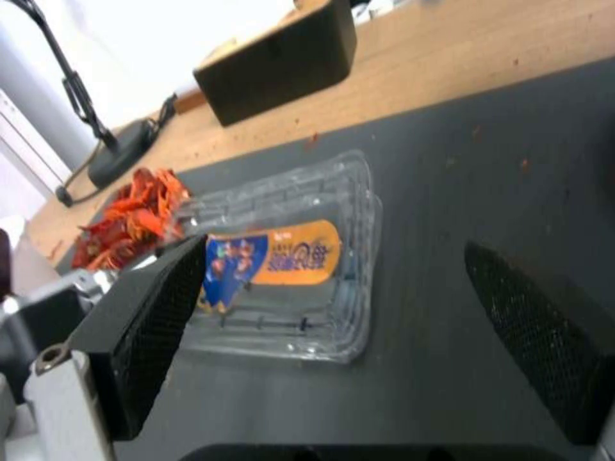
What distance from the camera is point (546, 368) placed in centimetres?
8.1

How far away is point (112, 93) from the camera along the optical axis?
753 millimetres

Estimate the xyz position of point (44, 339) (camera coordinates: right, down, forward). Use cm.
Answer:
(-14.8, 4.3, 17.3)

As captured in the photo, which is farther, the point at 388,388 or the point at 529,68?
the point at 529,68

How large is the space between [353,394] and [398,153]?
175 millimetres

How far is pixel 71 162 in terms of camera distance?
0.85 m

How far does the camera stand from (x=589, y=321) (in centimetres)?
7.3

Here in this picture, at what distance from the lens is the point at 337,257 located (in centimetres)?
25.0

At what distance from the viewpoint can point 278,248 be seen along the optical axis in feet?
0.93

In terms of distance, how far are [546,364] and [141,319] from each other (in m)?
0.10

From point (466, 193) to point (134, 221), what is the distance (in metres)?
0.36

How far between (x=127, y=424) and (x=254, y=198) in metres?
0.28

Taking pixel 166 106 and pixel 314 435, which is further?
pixel 166 106

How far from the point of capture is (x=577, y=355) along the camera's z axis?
2.78 inches

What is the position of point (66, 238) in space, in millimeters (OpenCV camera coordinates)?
(-424, 3, 538)

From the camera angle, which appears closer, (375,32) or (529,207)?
(529,207)

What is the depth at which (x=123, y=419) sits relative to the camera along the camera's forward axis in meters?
0.07
